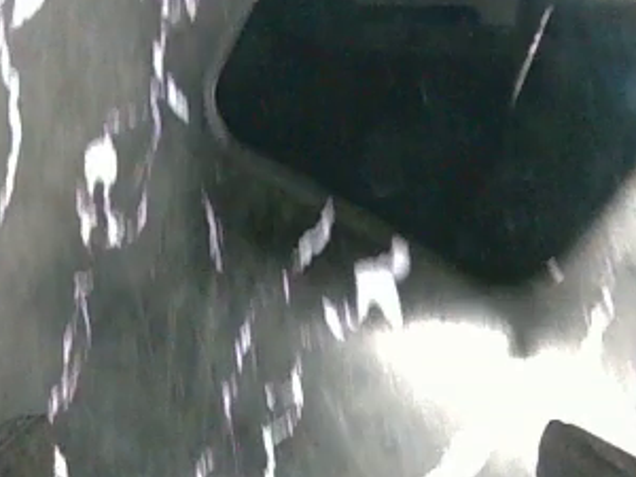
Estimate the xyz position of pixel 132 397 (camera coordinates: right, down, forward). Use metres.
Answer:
(-0.040, 0.034, 0.175)

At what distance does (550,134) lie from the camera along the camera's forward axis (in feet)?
0.484

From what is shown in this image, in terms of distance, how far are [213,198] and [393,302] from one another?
40mm

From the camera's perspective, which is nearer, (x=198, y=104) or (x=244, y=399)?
(x=198, y=104)

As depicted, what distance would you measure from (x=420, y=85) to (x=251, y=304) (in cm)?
5.3

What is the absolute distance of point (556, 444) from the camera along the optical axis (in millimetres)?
142

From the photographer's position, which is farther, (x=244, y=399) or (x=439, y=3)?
(x=244, y=399)

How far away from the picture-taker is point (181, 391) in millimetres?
173

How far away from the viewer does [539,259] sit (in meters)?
0.156

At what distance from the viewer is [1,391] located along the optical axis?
0.177 m

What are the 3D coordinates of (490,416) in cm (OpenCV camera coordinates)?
(3.6, 3.7, 16.9)

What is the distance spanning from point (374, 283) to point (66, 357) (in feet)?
0.219

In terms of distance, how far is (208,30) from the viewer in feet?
0.479

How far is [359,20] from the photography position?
0.143 metres

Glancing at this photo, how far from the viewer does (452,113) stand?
14.7cm

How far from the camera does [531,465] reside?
0.172 meters

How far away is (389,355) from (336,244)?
0.026 m

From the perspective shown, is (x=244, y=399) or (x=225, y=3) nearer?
(x=225, y=3)

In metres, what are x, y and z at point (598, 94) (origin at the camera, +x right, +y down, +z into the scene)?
(0.047, -0.024, 0.144)

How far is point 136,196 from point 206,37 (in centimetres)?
3.2

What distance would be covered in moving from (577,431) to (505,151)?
0.050 metres
